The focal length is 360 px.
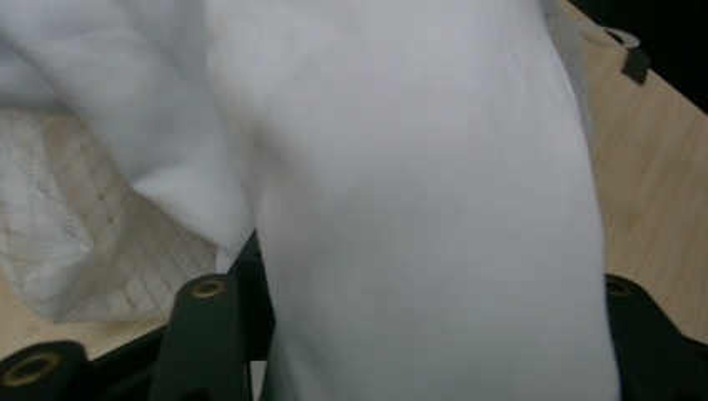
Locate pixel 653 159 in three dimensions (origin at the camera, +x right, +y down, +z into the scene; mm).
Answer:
(212, -29, 254)

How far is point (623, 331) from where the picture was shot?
68mm

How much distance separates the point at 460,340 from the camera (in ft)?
0.188

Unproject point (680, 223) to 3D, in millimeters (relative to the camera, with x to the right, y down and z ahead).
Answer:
(212, 14, 234)

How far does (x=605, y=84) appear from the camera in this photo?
277 mm

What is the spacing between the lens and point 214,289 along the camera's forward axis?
8.3cm

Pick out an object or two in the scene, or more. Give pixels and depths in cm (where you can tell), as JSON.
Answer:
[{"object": "mesh bag", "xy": [101, 243]}, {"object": "cloth", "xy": [418, 208], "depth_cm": 5.9}]

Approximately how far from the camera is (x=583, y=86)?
268 mm

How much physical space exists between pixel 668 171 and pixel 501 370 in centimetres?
28.3

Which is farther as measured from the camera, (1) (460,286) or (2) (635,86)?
(2) (635,86)

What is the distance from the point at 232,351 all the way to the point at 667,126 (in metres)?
0.348

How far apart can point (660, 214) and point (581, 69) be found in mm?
121

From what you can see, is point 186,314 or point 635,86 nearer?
point 186,314

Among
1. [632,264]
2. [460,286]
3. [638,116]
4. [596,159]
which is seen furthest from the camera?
[638,116]

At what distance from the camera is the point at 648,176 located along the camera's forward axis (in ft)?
0.803

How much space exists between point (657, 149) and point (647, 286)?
11.7 centimetres

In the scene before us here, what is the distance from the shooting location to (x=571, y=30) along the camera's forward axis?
0.968ft

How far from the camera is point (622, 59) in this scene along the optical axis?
0.985ft
